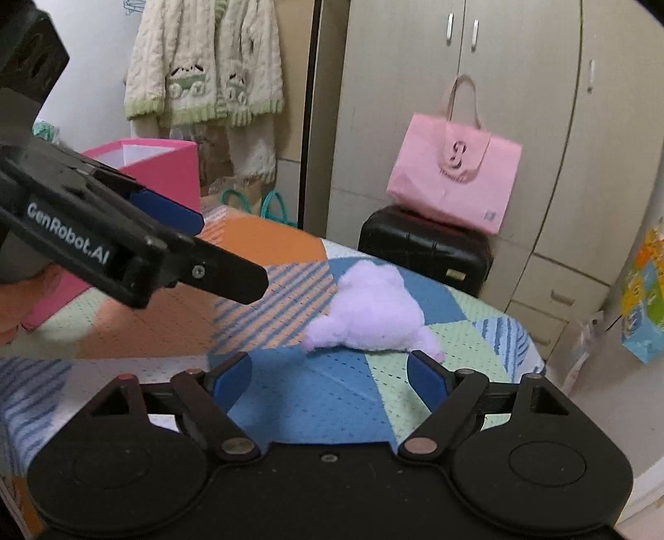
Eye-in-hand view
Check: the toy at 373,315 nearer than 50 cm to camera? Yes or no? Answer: yes
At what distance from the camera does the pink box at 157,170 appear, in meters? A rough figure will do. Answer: 0.30 m
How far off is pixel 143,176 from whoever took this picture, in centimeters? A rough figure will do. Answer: 28 cm
